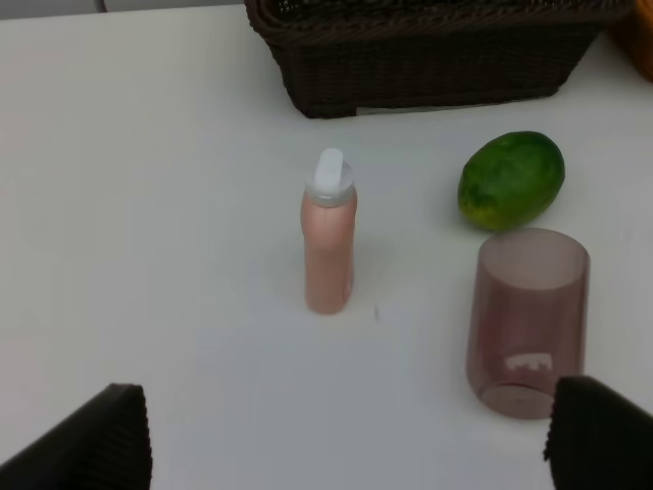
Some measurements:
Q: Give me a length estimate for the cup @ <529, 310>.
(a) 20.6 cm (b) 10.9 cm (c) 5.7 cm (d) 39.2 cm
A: b
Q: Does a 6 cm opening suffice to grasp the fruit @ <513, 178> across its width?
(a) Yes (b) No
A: b
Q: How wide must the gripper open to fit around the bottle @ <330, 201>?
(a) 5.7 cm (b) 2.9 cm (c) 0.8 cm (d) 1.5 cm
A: b
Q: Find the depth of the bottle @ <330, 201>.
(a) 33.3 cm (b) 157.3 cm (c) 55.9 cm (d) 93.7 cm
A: a
